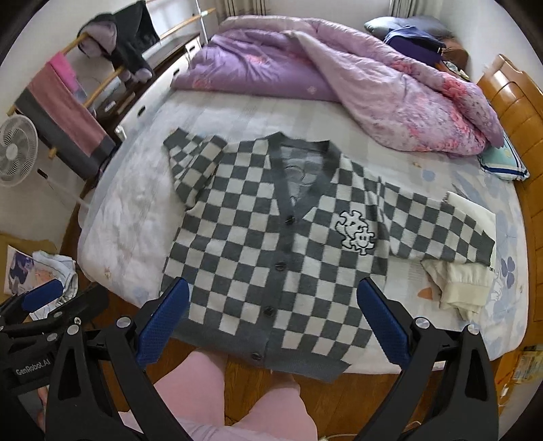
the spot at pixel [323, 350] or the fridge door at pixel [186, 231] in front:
Not in view.
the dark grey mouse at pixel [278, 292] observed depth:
Not in frame.
